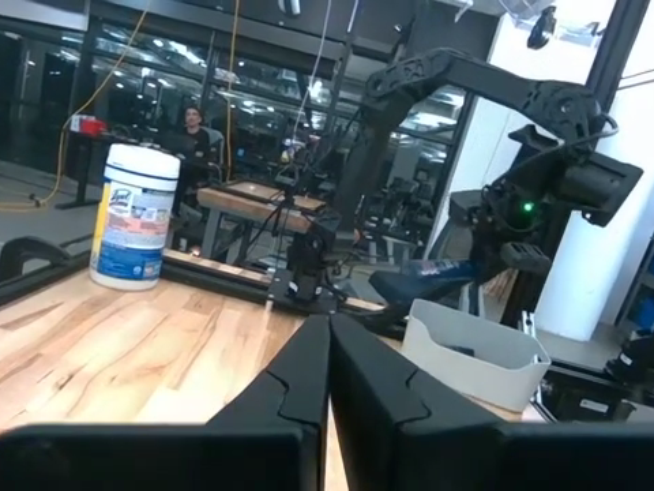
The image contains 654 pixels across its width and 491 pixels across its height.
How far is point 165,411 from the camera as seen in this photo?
0.411m

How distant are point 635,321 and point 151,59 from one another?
5.570m

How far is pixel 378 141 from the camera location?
71.6 cm

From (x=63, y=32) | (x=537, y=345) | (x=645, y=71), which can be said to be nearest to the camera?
(x=537, y=345)

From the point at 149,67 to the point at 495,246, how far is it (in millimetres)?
4901

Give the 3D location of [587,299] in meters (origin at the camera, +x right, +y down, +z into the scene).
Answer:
(2.418, 0.502, 4.293)

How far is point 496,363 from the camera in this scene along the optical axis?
2.351 feet

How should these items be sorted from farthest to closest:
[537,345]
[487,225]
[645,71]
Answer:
[645,71] > [537,345] > [487,225]

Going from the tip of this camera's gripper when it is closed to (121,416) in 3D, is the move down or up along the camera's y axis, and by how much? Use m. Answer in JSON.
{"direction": "down", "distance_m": 0.135}

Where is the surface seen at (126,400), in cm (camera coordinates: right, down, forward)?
(-19.3, 14.9, 40.6)

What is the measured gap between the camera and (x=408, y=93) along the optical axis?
26.86 inches

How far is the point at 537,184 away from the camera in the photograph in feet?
1.909

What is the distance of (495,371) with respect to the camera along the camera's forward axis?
2.028ft

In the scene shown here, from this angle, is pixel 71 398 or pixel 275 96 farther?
pixel 275 96

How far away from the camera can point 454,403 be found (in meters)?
0.065

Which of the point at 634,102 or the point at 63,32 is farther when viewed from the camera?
the point at 63,32

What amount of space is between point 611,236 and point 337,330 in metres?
4.804

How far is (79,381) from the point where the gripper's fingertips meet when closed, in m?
0.405

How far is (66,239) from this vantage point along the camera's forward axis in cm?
351.1

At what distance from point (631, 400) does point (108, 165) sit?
96.1cm

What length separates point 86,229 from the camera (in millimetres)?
3906

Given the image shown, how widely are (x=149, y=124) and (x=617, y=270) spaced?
4823mm

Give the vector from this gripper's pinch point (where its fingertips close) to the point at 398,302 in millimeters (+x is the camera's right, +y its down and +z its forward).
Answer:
(126, 81, 697)

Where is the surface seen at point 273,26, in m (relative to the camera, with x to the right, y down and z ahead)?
(-0.584, -2.343, 4.698)

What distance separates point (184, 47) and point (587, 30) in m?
4.049

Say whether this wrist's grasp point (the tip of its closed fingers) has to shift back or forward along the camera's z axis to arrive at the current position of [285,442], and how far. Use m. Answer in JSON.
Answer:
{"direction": "back", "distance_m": 0.075}

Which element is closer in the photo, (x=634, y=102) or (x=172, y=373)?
(x=172, y=373)
